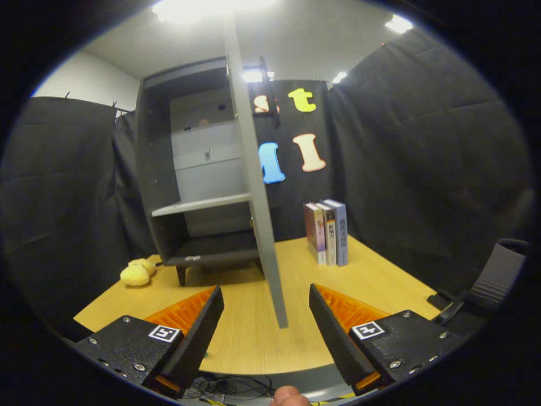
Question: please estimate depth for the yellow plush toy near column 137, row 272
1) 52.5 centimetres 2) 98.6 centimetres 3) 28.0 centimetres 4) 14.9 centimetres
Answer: 1)

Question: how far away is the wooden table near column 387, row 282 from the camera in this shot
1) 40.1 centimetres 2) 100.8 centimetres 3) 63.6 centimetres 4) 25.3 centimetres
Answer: 1)

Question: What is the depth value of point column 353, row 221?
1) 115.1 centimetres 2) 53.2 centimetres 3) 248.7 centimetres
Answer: 1)

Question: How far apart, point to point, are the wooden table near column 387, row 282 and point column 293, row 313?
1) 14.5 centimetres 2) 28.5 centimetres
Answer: 2)

